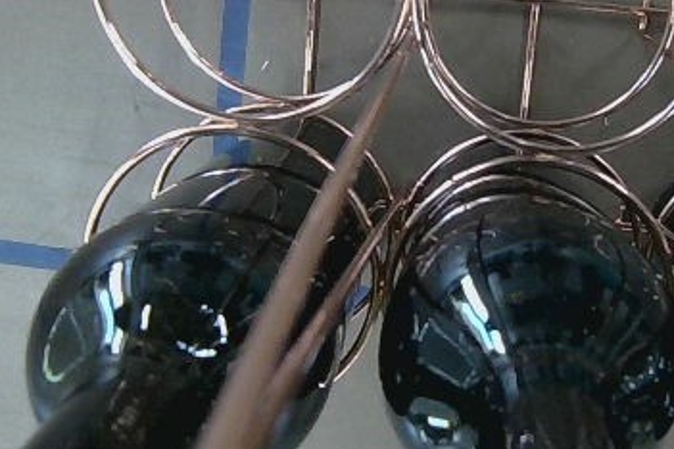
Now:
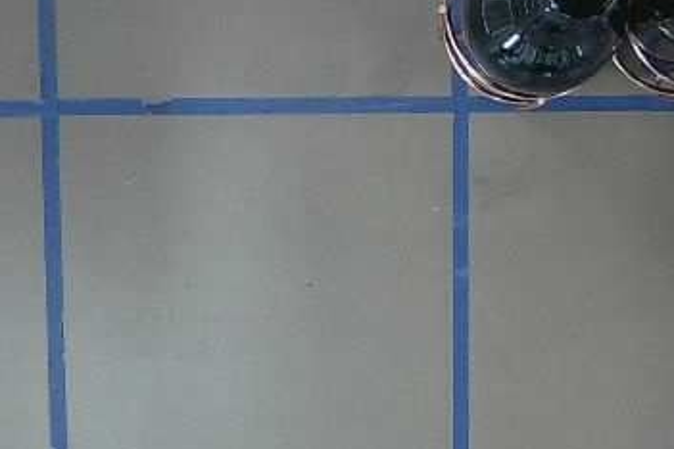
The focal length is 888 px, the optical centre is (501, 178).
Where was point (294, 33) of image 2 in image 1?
out of view
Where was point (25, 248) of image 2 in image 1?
out of view
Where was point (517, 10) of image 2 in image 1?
hidden
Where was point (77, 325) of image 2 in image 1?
out of view
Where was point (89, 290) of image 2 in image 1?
out of view
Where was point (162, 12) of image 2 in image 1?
out of view
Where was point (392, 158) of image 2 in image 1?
hidden
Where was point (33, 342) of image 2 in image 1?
out of view
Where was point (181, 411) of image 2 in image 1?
out of view
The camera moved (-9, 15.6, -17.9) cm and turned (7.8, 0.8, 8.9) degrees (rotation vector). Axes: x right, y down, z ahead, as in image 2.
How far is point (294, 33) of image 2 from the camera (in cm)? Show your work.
In image 1: out of view, so can't triangulate
Depth by eye ≈ 53.5 cm
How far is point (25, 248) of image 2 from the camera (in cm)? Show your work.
In image 1: out of view, so can't triangulate
Depth by eye ≈ 53.2 cm
